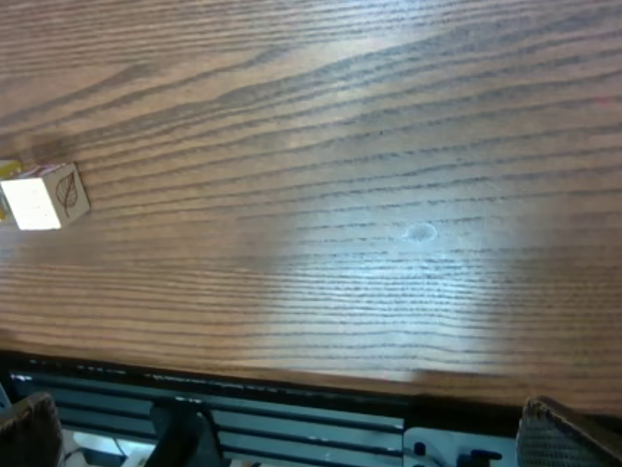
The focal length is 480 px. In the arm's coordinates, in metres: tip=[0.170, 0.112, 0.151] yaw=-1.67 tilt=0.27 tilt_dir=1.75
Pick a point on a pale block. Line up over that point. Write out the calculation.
Pale block: at (47, 198)
Going straight down, the gripper lands at: (374, 164)
Gap right in the picture ≈ -0.173 m
Gap up in the picture ≈ -0.027 m
Picture right, in the arm's axes = (cos(yaw), sin(yaw)) = (cos(-1.67), sin(-1.67)) = (-0.099, -0.995)
Picture up, in the arm's axes = (-sin(yaw), cos(yaw)) = (0.995, -0.099)
Move = gap right × picture right + gap up × picture up = -0.173 × (-0.099, -0.995) + (-0.027) × (0.995, -0.099) = (-0.010, 0.175) m
Target = tip + move = (0.170, 0.112) + (-0.010, 0.175) = (0.160, 0.287) m
Length of the move = √((-0.010)² + 0.175²) = 0.175 m
Already lined up (within 0.02 m)? 0.175 ≥ 0.02, so no
